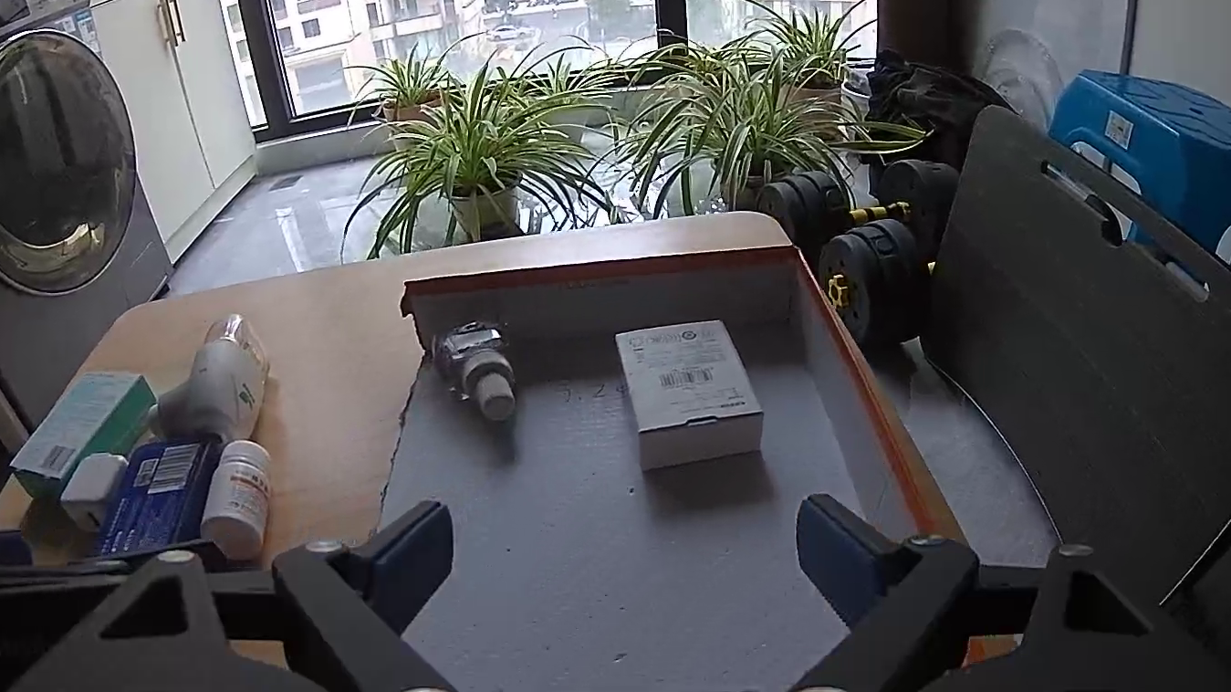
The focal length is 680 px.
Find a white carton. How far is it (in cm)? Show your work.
Position in the image: (691, 392)
Opposite edges: (631, 404), (749, 380)
Size in pixels = √((749 - 631)² + (404 - 380)²) = 120 px
True size ≈ 5.6 cm
Distance from the camera = focal length × true size / size in pixels = 680 × 5.6 / 120 = 31.7 cm
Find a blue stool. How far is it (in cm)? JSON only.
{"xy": [1186, 173], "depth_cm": 46.9}
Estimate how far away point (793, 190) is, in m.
1.018
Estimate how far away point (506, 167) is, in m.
1.188
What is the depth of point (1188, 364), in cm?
45.5
